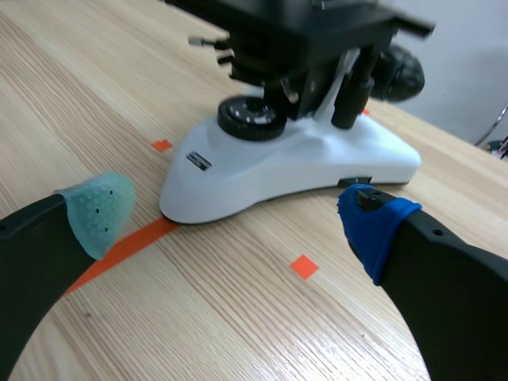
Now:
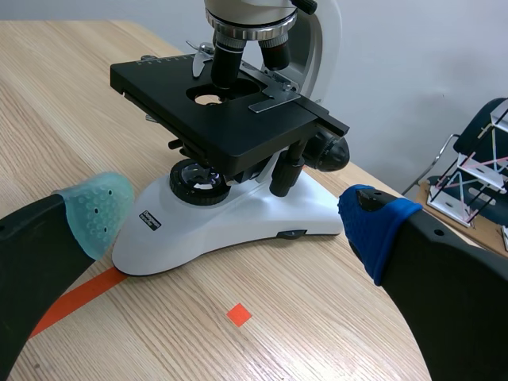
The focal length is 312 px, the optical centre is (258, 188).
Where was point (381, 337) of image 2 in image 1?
hidden
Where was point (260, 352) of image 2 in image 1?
[334, 307]
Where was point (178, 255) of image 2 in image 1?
[231, 199]
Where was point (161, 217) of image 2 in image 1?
[210, 156]
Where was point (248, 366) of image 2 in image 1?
[320, 321]
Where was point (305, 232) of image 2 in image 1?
[370, 180]
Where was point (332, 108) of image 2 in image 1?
hidden
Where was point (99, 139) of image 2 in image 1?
[138, 97]
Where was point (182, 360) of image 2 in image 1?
[244, 314]
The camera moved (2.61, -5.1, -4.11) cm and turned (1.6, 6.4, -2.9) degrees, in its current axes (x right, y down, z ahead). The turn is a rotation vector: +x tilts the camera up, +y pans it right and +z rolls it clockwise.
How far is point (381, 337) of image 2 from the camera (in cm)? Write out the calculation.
Same point in image 1: hidden, so can't triangulate
Depth by eye ≈ 34.4 cm
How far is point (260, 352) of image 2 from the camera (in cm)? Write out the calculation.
Same point in image 1: (334, 307)
Lens distortion: small
Without the rotation = (334, 307) rotated by (-1.6, -6.4, 2.9) degrees = (292, 317)
Shift in y = 317 − 352 = -35 px
Pixels from centre = 317 − 188 = 129 px
Depth = (focal length × move down − pixels from centre × move ahead) ÷ shift = (312 × (-5.1) − 129 × (-4.11)) ÷ (-35) = (-1591.2 − (-530.19)) ÷ (-35) = -1061.01 ÷ (-35) = 30.3 cm
